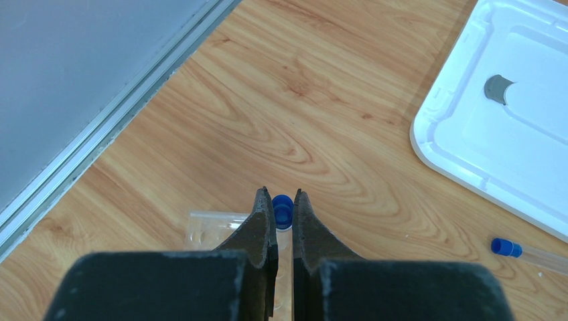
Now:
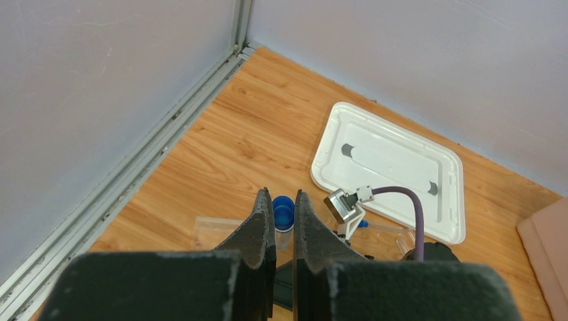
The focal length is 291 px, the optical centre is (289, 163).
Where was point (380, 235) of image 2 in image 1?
[543, 275]
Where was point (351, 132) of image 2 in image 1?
[514, 50]
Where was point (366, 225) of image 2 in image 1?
[517, 253]
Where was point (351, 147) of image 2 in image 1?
[508, 83]
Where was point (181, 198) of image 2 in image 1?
[173, 161]
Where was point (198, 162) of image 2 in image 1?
[211, 98]
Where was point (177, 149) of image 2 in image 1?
[180, 75]
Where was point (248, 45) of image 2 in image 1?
out of view
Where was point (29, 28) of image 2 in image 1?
out of view
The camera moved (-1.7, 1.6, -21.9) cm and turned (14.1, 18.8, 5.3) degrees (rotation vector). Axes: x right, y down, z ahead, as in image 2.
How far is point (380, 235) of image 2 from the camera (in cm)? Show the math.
In image 1: (543, 275)
Lens distortion: small
With the camera's turn undone = (543, 275) rotated by (-14.1, -18.8, -5.3) degrees = (436, 314)
Disparity in y = 314 − 235 = 79 px
Pixels from centre = 314 − 163 = 151 px
Depth = (focal length × move down − pixels from centre × move ahead) / disparity = (291 × 1.6 − 151 × (-21.9)) / 79 = (465.6 − (-3306.9)) / 79 = 3772.5 / 79 = 47.8 cm
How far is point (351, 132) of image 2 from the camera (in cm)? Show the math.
In image 1: (514, 50)
Lens distortion: small
With the camera's turn undone = (514, 50) rotated by (-14.1, -18.8, -5.3) degrees = (375, 126)
Disparity in x = 375 − 351 = 24 px
Pixels from centre = 375 − 289 = 86 px
Depth = (focal length × move right − pixels from centre × move ahead) / disparity = (291 × (-1.7) − 86 × (-21.9)) / 24 = (-494.7 − (-1883.4)) / 24 = 1388.7 / 24 = 57.9 cm
